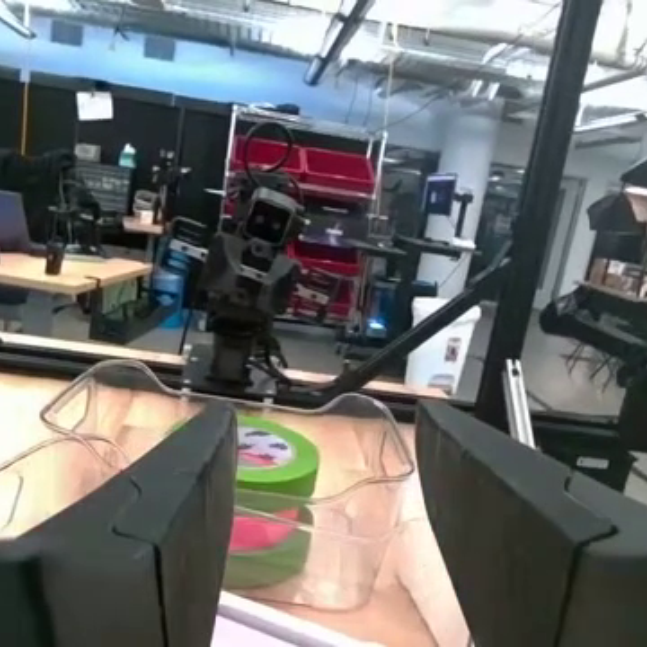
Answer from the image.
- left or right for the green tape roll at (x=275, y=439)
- Left
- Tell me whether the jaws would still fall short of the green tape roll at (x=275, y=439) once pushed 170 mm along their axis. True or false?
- True
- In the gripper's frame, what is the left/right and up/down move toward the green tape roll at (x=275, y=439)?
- 13 mm left, 197 mm down
